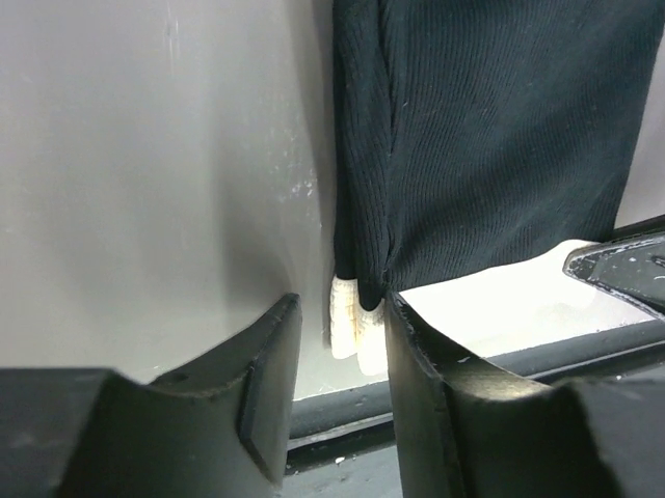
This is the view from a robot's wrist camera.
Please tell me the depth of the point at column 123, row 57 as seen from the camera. The point at column 123, row 57 sits about 10.5 centimetres away.
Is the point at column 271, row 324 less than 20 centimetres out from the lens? yes
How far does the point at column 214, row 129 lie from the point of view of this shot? Estimated at 11.9 centimetres.
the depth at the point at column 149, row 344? Close to 13.5 centimetres.
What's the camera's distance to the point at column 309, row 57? Maybe 12.2 centimetres.
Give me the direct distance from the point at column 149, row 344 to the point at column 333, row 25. 11.7 centimetres or so.
